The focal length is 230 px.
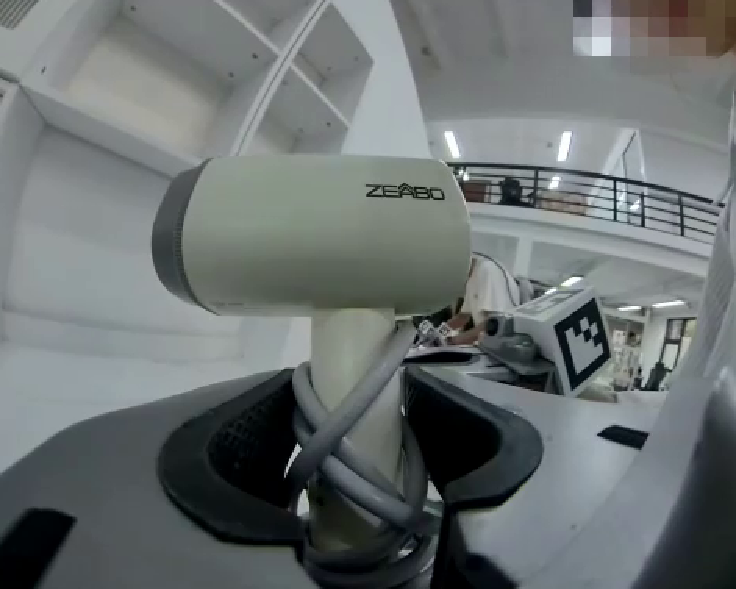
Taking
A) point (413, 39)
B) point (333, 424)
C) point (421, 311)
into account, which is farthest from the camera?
point (413, 39)

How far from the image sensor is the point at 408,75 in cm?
116.2

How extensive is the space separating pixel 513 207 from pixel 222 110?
13.038ft

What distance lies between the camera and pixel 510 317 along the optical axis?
0.208m

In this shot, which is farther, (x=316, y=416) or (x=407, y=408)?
(x=407, y=408)

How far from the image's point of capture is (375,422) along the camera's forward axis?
0.080m

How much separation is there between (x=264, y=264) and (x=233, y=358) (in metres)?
0.823

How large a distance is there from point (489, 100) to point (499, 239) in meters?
2.591

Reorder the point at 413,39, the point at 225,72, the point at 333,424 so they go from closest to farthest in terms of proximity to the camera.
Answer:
the point at 333,424 → the point at 225,72 → the point at 413,39

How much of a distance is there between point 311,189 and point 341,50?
35.87 inches

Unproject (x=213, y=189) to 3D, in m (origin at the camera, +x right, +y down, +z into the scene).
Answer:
(-0.054, -0.035, 0.067)

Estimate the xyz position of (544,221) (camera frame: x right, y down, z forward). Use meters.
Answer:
(2.648, -0.991, 3.016)

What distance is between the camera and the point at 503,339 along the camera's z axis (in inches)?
8.03

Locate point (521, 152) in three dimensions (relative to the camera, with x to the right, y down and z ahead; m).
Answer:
(2.987, -2.563, 3.620)

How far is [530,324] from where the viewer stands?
18.7 centimetres

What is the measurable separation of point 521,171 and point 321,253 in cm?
502.2

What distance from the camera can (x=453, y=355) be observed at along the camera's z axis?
0.219 metres

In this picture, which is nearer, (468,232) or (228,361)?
(468,232)

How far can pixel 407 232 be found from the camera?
0.247 ft

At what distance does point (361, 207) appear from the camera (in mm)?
73

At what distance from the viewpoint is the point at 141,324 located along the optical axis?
1.566 ft

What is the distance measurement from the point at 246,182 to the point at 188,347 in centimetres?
75.7

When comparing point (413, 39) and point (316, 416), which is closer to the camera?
point (316, 416)
